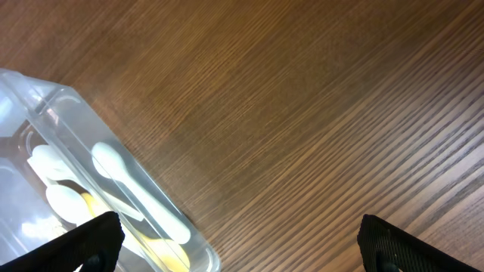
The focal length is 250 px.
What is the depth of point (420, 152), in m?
0.25
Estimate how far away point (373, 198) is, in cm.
25.6
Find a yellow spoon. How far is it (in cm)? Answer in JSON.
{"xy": [169, 251], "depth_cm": 27.5}
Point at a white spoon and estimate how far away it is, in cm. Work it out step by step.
Position in the image: (108, 162)
Edge pixels: (93, 148), (186, 241)
Span in pixels = √((186 − 93)² + (241 − 148)²) = 132 px
True span ≈ 15.6 cm
Distance = focal length × true span ÷ span in pixels = 250 × 15.6 ÷ 132 = 29.5 cm
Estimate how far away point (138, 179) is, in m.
0.29
